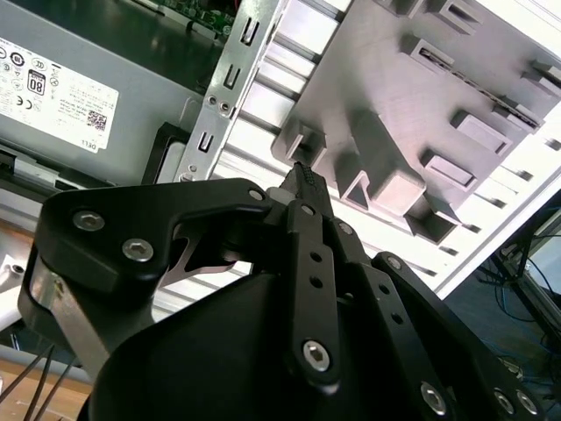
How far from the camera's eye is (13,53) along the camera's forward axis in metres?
0.177

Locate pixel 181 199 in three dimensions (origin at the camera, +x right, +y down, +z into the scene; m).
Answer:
(-0.028, -0.002, 0.099)

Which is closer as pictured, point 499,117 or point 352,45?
point 352,45

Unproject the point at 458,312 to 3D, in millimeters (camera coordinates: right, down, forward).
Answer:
(851, 498, 1635)

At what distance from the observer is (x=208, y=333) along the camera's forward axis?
6.8cm

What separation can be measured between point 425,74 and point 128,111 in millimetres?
261

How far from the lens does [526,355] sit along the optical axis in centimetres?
181.7

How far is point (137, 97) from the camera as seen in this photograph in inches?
7.37

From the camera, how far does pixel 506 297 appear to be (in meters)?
1.569

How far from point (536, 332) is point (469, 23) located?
197.9 cm

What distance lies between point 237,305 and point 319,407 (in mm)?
27

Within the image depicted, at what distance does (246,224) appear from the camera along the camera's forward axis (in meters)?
0.113

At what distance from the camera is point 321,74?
1.058 feet

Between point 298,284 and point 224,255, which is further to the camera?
point 224,255

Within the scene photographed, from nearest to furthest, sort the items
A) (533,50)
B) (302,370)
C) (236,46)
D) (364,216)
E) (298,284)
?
(302,370) < (298,284) < (236,46) < (533,50) < (364,216)

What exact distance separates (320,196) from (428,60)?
0.700 feet

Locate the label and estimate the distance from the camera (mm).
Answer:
(53, 92), 187 mm

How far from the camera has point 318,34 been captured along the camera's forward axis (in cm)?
30.9
